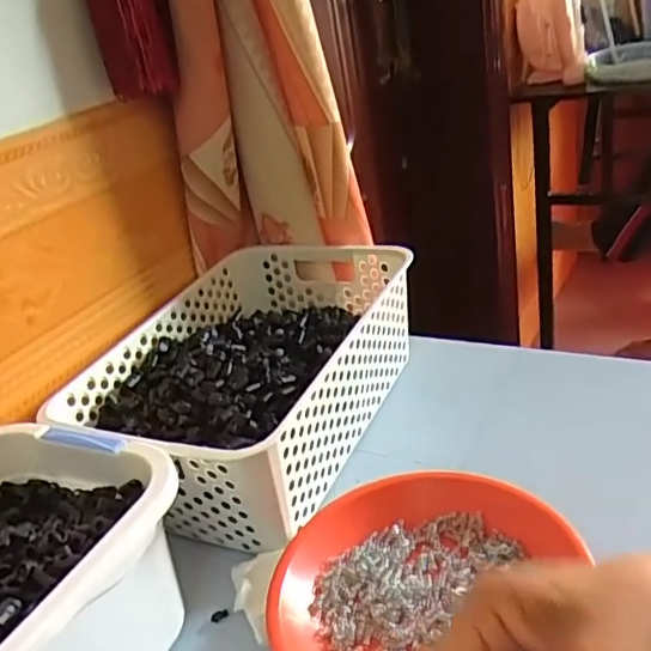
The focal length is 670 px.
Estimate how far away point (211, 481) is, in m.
0.54
